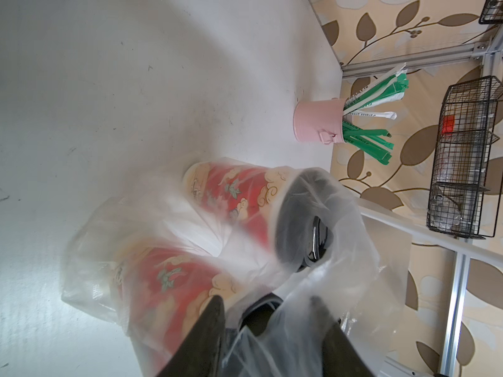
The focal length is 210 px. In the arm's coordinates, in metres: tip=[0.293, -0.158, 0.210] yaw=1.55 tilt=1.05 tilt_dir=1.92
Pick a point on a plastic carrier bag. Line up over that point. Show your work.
Plastic carrier bag: pixel (154, 254)
Going straight down, the gripper lands at: (92, 229)
Error right in the picture ≈ 0.019 m
Error up in the picture ≈ -0.015 m
Picture right, in the arm's axes = (cos(yaw), sin(yaw)) = (cos(1.55), sin(1.55)) = (0.021, 1.000)
Picture up, in the arm's axes = (-sin(yaw), cos(yaw)) = (-1.000, 0.021)
Move = error right × picture right + error up × picture up = 0.019 × (0.021, 1.000) + (-0.015) × (-1.000, 0.021) = (0.015, 0.019) m
New position = tip + move = (0.293, -0.158) + (0.015, 0.019) = (0.308, -0.139) m
Distance to move = √(0.015² + 0.019²) = 0.024 m
Lined up before the move (within 0.02 m)? 0.024 ≥ 0.02, so no
